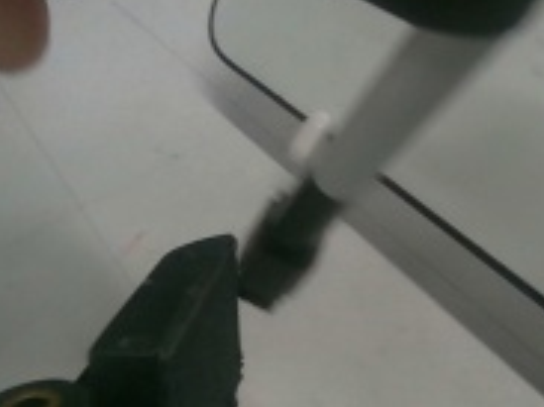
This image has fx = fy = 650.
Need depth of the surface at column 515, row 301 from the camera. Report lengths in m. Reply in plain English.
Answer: The surface at column 515, row 301 sits 0.215 meters from the camera.
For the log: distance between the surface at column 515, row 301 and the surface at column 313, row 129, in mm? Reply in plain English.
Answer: Measured point to point, the surface at column 515, row 301 and the surface at column 313, row 129 are 102 millimeters apart.
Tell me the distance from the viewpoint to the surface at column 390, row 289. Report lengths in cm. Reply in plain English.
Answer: The surface at column 390, row 289 appears at a camera distance of 23.3 centimeters.
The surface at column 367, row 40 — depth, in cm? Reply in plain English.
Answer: The estimated depth of the surface at column 367, row 40 from the camera is 25.5 centimeters.
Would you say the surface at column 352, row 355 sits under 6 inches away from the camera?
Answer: No.
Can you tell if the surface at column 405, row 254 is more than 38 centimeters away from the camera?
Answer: No.
